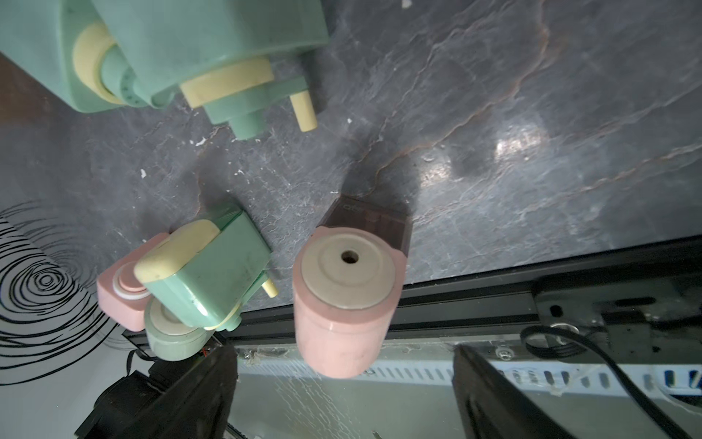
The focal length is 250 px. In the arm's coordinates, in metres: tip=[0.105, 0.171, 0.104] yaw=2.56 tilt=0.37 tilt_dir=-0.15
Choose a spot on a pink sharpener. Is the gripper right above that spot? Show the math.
Pink sharpener: at (349, 267)
Going straight down, the gripper lands at: (355, 326)
Error right in the picture ≈ -0.010 m
Error up in the picture ≈ 0.011 m
Picture right, in the arm's axes = (cos(yaw), sin(yaw)) = (cos(2.56), sin(2.56)) = (-0.836, 0.549)
Picture up, in the arm's axes = (-sin(yaw), cos(yaw)) = (-0.549, -0.836)
Move = error right × picture right + error up × picture up = -0.010 × (-0.836, 0.549) + 0.011 × (-0.549, -0.836) = (0.002, -0.015) m
Target = tip + move = (0.105, 0.171) + (0.002, -0.015) = (0.107, 0.156) m
Length of the move = √(0.002² + (-0.015)²) = 0.015 m
Lined up (within 0.02 m)? 0.015 < 0.02, so yes
